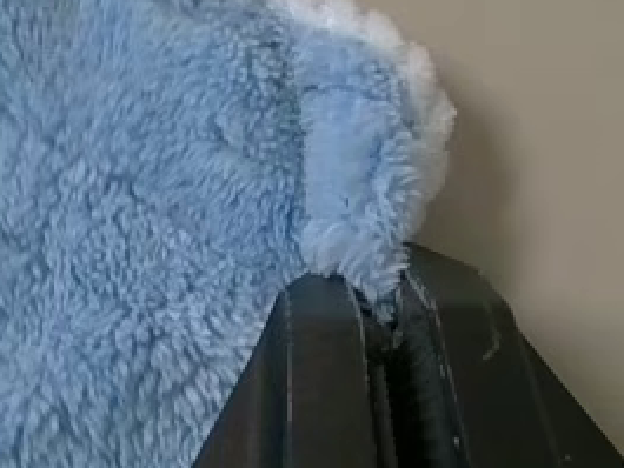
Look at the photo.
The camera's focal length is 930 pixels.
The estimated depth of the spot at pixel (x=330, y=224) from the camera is 3.9 in.
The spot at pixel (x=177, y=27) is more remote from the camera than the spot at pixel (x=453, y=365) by 1.6 in.
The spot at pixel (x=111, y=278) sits 4.0 in from the camera.
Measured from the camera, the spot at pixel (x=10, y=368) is 3.8 in away.
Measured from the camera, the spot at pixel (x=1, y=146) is 4.3 in away.
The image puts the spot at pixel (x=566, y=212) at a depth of 4.4 in.
